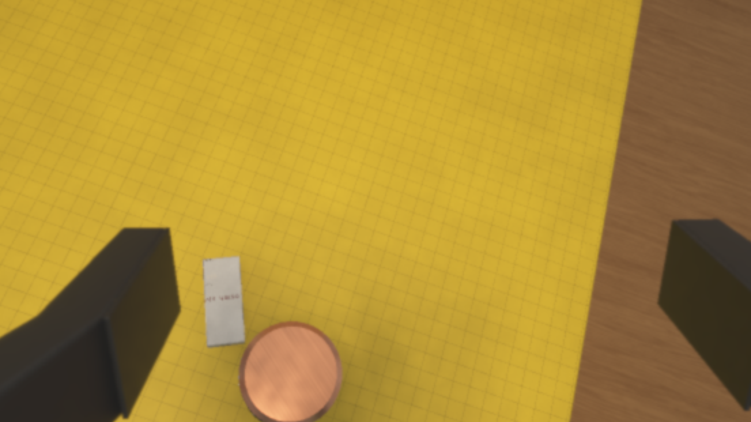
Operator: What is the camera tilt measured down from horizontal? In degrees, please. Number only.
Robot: 69
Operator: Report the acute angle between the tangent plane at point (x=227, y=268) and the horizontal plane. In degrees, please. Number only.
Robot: 0
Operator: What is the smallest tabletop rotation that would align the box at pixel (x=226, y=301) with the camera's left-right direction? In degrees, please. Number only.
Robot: 82
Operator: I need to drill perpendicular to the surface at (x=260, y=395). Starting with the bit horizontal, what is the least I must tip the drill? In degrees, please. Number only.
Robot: 90
